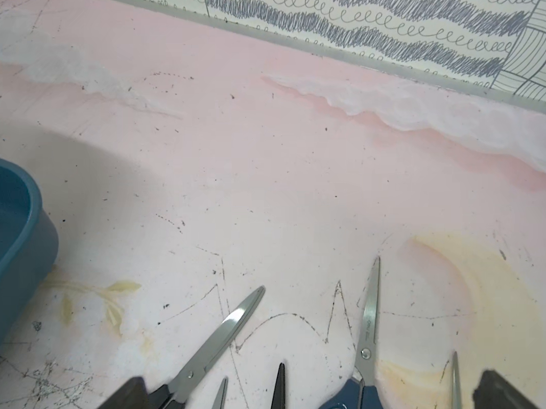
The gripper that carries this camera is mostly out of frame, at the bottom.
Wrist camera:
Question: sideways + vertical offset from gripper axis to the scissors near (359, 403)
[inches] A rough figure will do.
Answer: 1 inch right, 6 inches down.

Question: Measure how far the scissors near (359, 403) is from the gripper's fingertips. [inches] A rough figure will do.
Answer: 7 inches.

